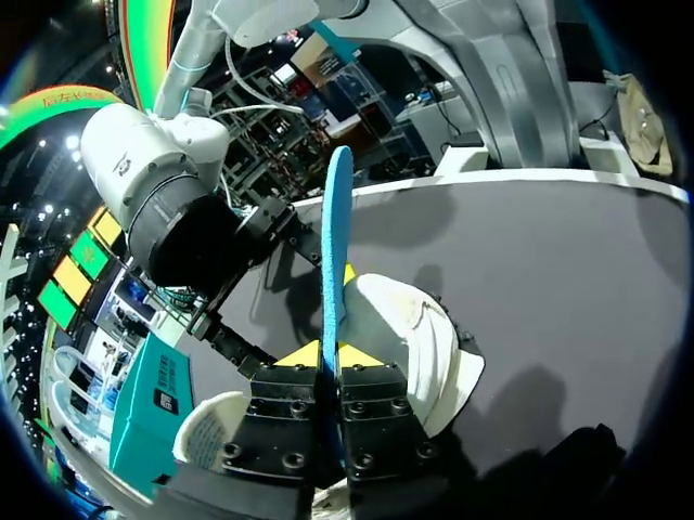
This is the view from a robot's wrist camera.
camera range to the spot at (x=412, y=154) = 2012mm.
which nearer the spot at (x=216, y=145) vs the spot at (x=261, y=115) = The spot at (x=216, y=145).
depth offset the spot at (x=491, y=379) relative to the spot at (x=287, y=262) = -372mm.
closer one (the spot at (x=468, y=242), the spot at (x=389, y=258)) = The spot at (x=468, y=242).
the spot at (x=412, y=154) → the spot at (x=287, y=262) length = 2014mm.
